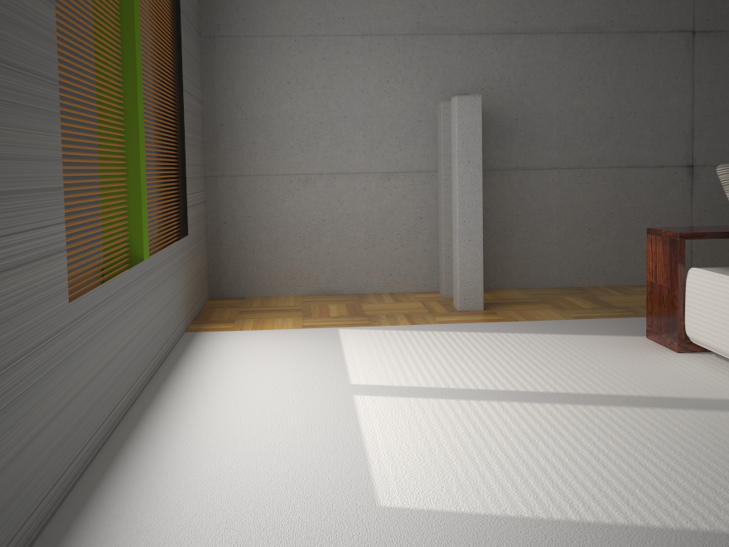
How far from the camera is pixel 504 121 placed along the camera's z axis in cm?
656

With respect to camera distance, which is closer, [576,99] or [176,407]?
[176,407]

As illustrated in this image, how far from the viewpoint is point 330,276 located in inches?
261

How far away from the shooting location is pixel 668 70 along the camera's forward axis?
261 inches

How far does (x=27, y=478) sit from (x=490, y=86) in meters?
5.29

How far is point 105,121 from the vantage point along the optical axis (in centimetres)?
377

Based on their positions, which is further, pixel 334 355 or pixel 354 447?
pixel 334 355

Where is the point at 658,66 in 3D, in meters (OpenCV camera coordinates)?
(2.68, -1.88, 6.61)

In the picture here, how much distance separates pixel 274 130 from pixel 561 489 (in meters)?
4.51

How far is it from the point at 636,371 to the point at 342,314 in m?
2.36

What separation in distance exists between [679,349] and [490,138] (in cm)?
280

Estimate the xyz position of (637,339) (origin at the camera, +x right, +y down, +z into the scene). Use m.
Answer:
(1.75, 0.42, 4.80)

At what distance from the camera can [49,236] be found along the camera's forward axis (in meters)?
2.43

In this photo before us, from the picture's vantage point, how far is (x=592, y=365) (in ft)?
13.8

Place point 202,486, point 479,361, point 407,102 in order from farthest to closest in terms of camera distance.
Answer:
point 407,102 → point 479,361 → point 202,486

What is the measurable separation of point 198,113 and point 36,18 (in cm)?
375

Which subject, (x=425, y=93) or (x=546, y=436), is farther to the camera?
(x=425, y=93)

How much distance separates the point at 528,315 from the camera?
560 cm

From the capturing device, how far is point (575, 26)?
6.49 meters

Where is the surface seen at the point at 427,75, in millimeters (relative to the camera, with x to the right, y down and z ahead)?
(560, -1764, 6443)

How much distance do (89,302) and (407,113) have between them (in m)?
4.17

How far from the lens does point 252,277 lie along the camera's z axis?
6568 mm

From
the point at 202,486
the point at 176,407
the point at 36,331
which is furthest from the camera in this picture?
the point at 176,407
